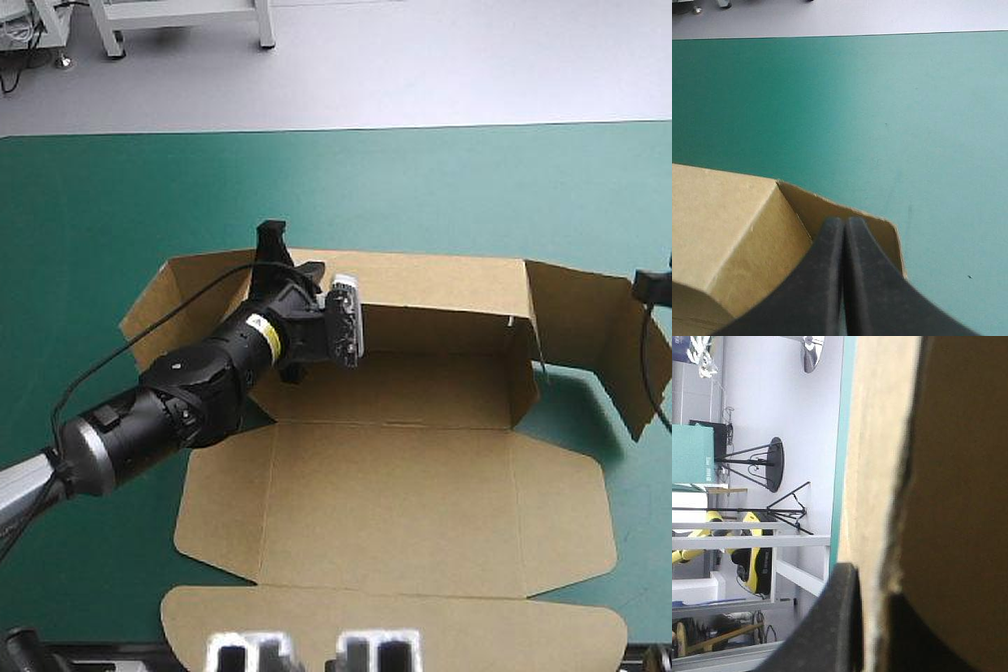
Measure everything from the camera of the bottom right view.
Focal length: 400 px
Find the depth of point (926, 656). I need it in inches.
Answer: About 2.8 inches
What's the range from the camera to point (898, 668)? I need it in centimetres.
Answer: About 6.9 centimetres
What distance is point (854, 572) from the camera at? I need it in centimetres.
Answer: About 10.9 centimetres
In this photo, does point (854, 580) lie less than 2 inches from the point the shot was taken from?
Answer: No
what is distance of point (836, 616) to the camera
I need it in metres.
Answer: About 0.087 metres
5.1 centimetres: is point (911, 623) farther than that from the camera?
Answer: Yes
